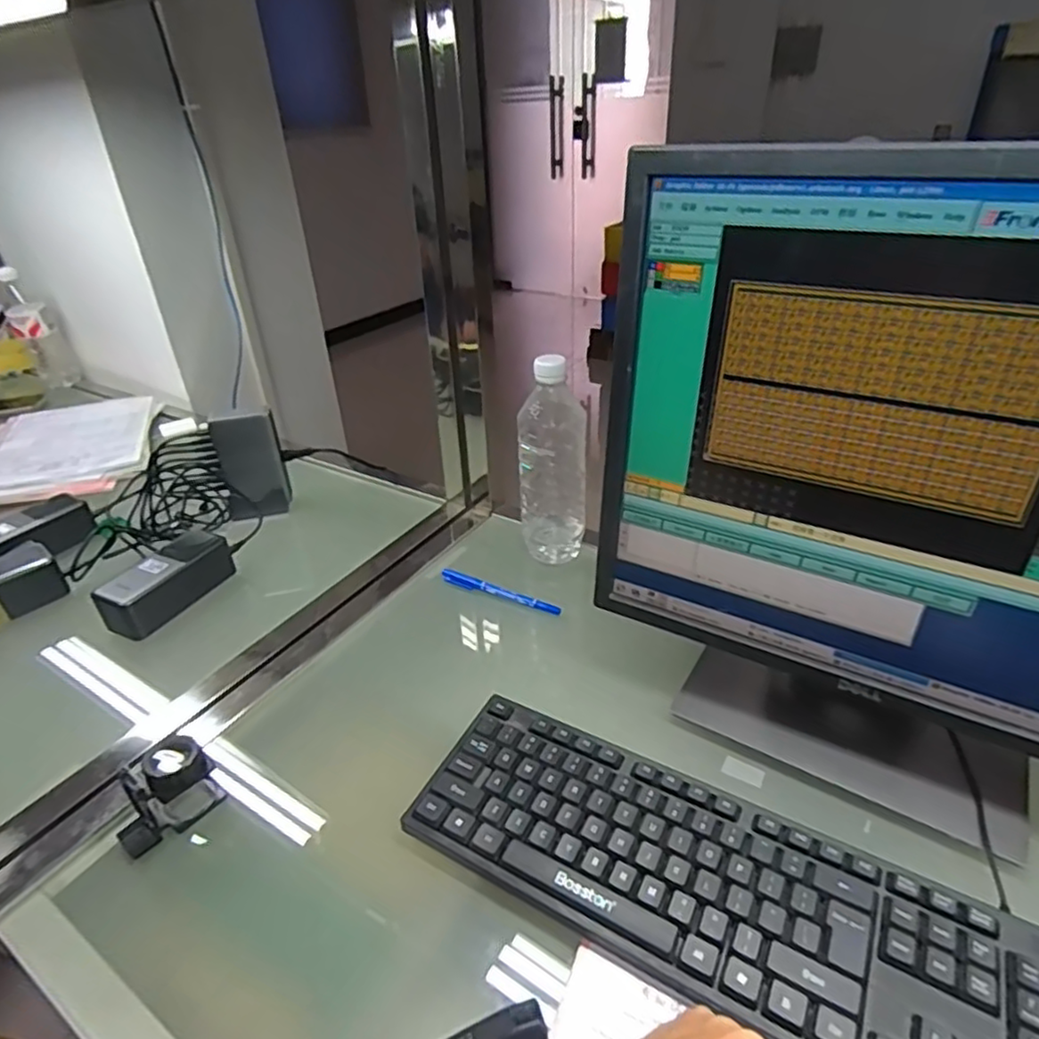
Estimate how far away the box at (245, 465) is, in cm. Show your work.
Edge pixels: (237, 413), (265, 516)
True size: about 13.6 cm
Size in the image = sqrt((265 - 237)^2 + (516 - 413)^2) = 107 px
Focal length: about 640 px
Distance = focal length * true size / size in the image = 640 * 13.6 / 107 = 81.3 cm
